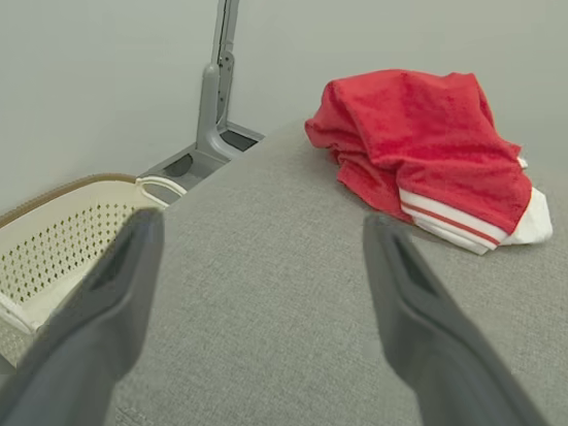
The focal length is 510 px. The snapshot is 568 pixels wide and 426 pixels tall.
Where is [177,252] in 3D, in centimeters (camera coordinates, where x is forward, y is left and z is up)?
(35.4, 7.5, -2.8)

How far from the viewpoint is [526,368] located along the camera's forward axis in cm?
31.0

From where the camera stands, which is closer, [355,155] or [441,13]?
[355,155]

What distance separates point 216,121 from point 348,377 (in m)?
0.909

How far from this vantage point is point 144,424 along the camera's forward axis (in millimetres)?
267

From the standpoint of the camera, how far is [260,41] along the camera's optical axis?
1.041 meters

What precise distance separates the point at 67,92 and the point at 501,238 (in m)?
0.566

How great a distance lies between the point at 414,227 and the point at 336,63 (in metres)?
0.665

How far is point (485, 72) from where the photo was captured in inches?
35.05

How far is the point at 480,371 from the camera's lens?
0.071 m

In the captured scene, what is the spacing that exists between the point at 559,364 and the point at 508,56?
688 mm

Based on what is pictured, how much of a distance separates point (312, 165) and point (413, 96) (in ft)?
0.369

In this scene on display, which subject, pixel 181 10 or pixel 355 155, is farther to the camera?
pixel 181 10

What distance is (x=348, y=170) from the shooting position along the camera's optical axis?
43.0 cm

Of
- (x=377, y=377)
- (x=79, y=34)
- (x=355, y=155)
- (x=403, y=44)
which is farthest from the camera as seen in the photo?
(x=403, y=44)

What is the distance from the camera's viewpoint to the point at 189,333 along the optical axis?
29.7cm

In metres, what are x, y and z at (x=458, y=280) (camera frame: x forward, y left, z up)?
(0.360, -0.121, -0.046)

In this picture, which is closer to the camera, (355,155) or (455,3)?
(355,155)

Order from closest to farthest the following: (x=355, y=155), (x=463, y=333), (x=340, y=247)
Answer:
(x=463, y=333)
(x=340, y=247)
(x=355, y=155)

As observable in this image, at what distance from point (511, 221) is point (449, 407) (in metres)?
0.346

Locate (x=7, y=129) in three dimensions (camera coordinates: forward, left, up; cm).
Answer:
(59.9, 34.3, 10.4)

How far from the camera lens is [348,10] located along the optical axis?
0.938 meters

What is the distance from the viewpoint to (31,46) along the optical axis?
1.909 ft
